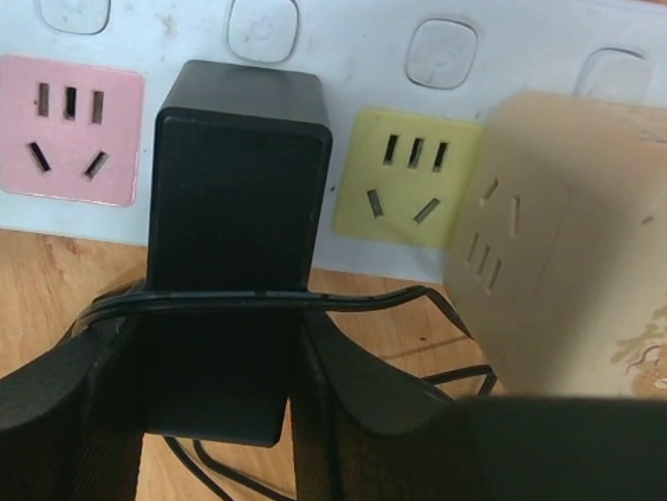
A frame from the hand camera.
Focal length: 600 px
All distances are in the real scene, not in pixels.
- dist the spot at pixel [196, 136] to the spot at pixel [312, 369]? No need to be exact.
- 0.04 m.
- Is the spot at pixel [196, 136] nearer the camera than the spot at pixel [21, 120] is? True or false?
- True.
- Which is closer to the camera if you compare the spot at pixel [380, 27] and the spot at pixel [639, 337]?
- The spot at pixel [639, 337].
